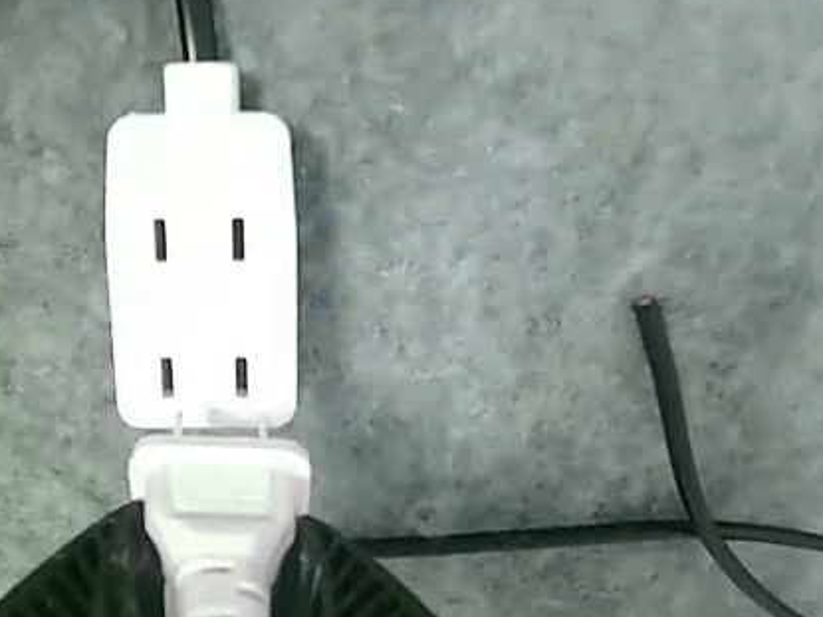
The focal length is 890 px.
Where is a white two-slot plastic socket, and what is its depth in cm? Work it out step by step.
Location: (197, 207)
Endpoints: (108, 246), (296, 246)
Size in the image = 296 - 108 = 188 px
Physical size ~ 2.9 cm
Depth = focal length * physical size / size in the image = 890 * 2.9 / 188 = 13.7 cm
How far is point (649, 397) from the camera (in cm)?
17.0
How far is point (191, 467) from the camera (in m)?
0.125
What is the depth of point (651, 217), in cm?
15.4
